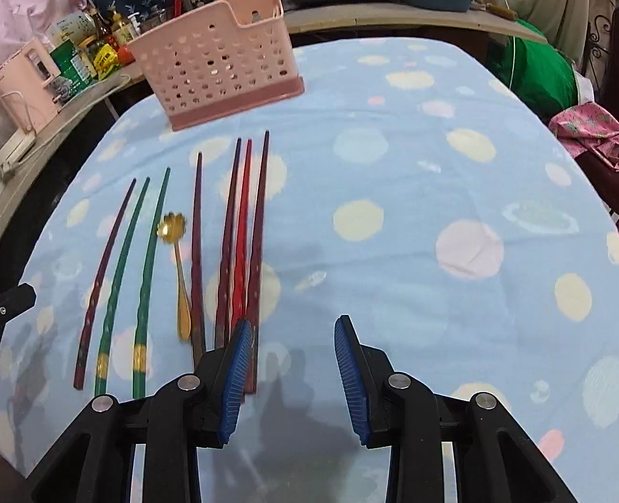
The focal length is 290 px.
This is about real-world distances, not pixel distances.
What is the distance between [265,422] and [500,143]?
0.29 meters

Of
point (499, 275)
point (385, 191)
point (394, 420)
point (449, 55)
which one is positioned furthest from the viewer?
point (449, 55)

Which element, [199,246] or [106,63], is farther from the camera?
[106,63]

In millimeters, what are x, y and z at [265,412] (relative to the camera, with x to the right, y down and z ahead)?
(-23, 88, 143)

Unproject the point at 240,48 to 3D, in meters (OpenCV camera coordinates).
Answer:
(-0.073, -0.228, 0.266)

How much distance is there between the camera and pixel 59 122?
1.384ft

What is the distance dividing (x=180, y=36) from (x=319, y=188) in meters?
0.24

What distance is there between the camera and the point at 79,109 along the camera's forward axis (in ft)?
1.37

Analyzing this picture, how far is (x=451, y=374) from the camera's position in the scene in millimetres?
134

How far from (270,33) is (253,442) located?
368 millimetres

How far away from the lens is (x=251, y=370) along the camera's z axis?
0.507 feet

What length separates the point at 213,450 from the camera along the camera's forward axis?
13.3 cm

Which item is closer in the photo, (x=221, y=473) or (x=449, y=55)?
(x=221, y=473)

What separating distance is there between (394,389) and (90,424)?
0.278ft

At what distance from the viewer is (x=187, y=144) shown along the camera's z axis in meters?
0.31

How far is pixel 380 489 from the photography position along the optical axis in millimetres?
108

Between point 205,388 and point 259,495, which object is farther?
point 259,495

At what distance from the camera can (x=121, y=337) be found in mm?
185

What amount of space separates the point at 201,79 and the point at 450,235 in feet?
1.04

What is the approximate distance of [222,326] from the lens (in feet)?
0.57

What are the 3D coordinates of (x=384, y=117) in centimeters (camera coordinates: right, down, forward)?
(7.5, -13.2, 26.3)

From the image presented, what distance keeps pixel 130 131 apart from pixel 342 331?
0.49 meters

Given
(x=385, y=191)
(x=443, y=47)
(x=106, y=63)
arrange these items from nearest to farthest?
(x=385, y=191) → (x=443, y=47) → (x=106, y=63)
